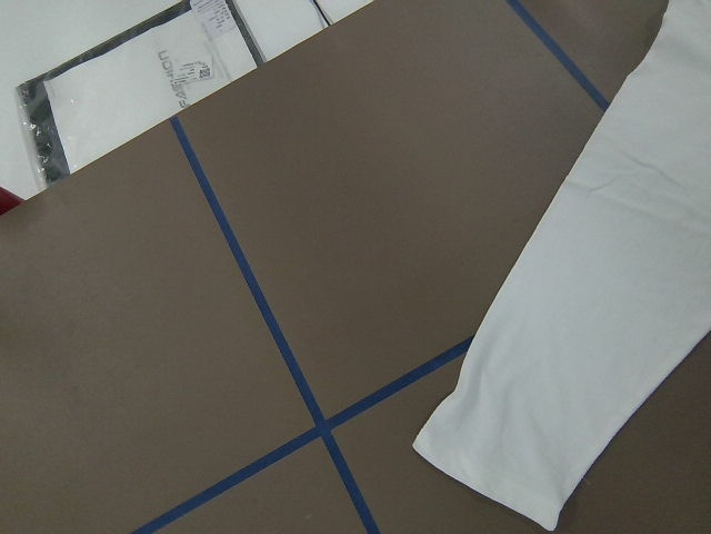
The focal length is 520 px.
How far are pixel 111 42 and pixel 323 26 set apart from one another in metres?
0.34

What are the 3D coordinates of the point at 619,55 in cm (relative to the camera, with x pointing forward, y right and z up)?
(54.1, 27.6, 22.6)

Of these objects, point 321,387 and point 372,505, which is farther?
point 321,387

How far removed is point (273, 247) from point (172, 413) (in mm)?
191

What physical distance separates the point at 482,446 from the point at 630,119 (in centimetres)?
35.3

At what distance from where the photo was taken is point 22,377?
0.54m

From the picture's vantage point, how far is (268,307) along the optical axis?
52.0 cm

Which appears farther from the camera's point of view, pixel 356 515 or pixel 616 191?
pixel 616 191

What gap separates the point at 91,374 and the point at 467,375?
0.38m

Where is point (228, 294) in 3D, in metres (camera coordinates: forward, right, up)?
(0.532, -0.131, -0.025)

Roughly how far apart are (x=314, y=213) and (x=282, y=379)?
0.571 feet

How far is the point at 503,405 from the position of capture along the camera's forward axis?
1.496 feet

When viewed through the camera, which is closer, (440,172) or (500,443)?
(500,443)

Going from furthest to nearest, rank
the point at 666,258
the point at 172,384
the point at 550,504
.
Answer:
the point at 172,384, the point at 666,258, the point at 550,504

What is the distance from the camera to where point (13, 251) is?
58.9cm

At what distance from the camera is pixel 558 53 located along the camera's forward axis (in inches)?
21.77

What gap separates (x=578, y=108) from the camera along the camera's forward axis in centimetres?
53.0

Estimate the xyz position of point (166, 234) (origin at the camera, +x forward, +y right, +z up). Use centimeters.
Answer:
(56.4, -20.7, 3.9)

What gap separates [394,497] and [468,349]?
0.14 m

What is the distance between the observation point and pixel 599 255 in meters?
0.48

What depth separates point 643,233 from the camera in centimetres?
48.2

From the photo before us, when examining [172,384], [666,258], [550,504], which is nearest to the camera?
[550,504]

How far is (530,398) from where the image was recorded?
45.5 cm
